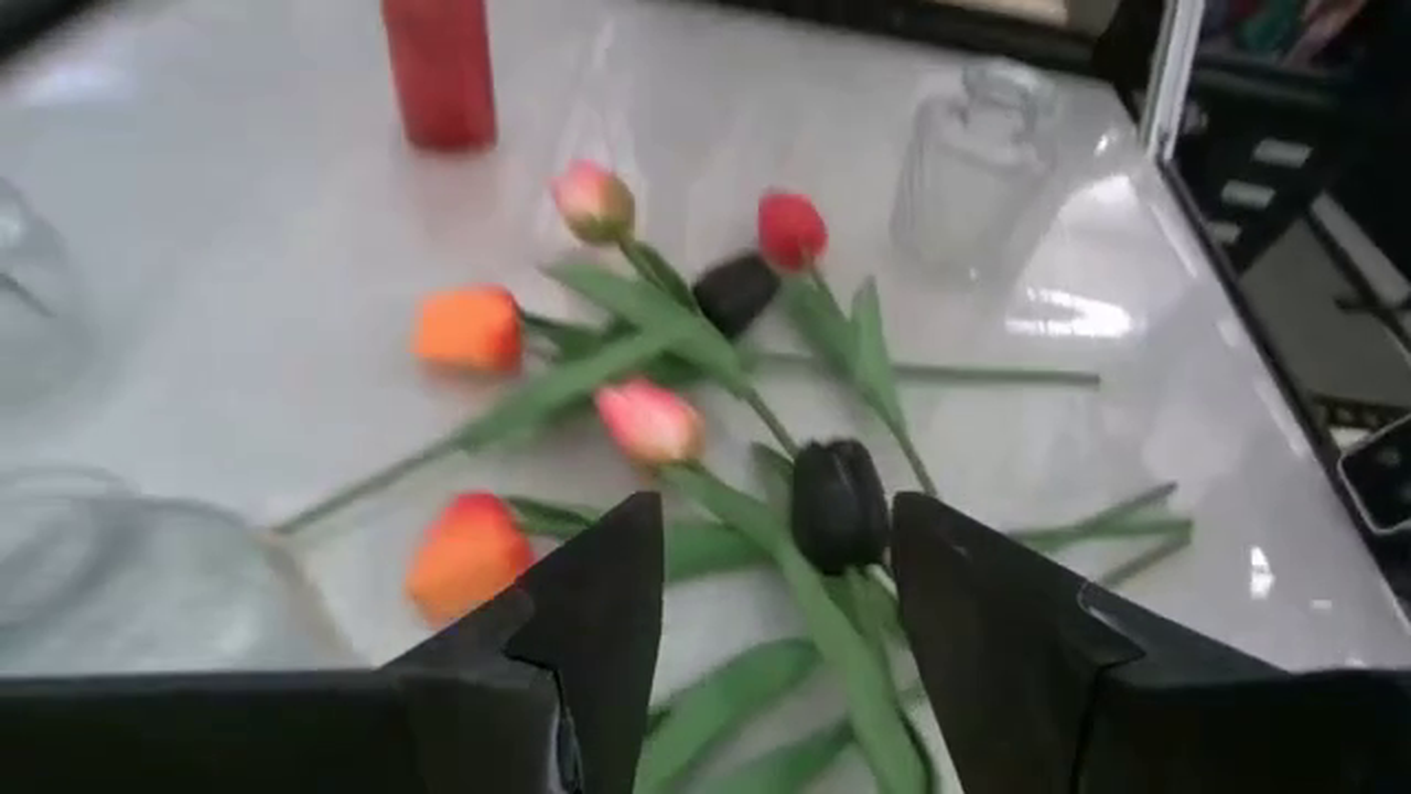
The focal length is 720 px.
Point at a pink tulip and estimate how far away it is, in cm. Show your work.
Pixel: (649, 417)
Edge pixels: (607, 428), (696, 414)
Size in the image = sqrt((696 - 607)^2 + (428 - 414)^2) = 90 px
Actual size: about 3.4 cm
Depth = focal length * actual size / size in the image = 720 * 3.4 / 90 = 27.2 cm
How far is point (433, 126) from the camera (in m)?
0.390
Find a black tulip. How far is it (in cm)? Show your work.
Pixel: (841, 521)
Edge pixels: (828, 444), (846, 568)
Size in the image = sqrt((846 - 828)^2 + (568 - 444)^2) = 125 px
Actual size: about 4.3 cm
Depth = focal length * actual size / size in the image = 720 * 4.3 / 125 = 24.8 cm
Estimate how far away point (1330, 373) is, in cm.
167.5
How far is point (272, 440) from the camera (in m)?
0.269
